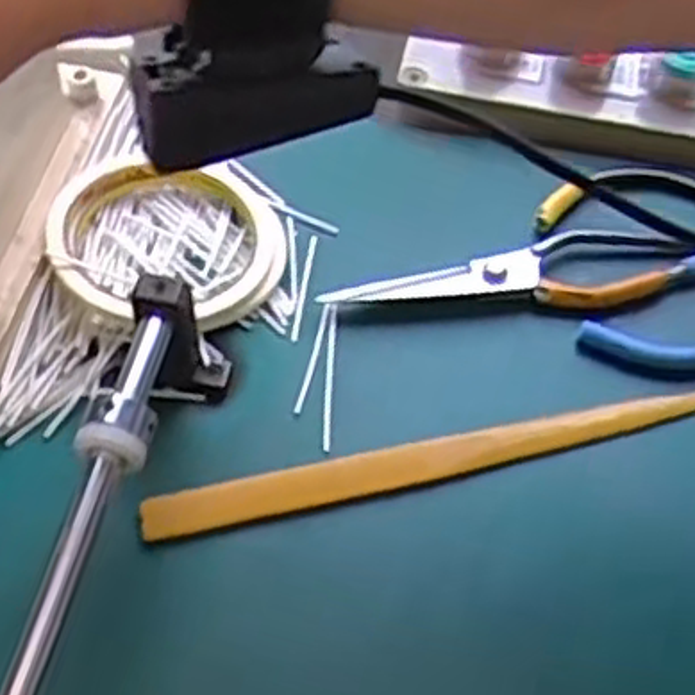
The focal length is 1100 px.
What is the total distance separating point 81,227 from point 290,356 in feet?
0.34

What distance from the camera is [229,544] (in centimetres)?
40.6

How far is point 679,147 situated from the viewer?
1.747ft

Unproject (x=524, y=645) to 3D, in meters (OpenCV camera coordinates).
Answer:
(0.070, 0.118, 0.429)

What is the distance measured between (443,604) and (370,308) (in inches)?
4.93

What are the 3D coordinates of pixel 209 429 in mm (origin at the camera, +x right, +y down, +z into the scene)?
(-53, 32, 426)

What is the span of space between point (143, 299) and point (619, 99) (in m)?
0.27

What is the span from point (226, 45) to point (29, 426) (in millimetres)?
193

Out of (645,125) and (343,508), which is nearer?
(343,508)

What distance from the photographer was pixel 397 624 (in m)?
0.42

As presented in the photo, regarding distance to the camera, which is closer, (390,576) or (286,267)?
(390,576)

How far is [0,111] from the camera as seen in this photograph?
1.596ft

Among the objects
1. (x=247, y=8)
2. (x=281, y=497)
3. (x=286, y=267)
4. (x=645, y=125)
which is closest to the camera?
(x=247, y=8)

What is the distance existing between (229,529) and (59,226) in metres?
0.15

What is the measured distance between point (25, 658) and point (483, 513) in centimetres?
17.5

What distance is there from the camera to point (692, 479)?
435 mm

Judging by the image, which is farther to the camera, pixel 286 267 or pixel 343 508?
pixel 286 267

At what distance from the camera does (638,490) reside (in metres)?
0.43

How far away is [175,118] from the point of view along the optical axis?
31.8 cm

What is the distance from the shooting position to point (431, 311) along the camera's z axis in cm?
46.6

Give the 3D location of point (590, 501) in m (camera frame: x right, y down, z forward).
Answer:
(0.096, 0.061, 0.431)

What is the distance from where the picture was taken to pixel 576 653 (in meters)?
0.43

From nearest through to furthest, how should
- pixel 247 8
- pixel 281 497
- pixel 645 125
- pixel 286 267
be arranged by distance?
pixel 247 8, pixel 281 497, pixel 286 267, pixel 645 125
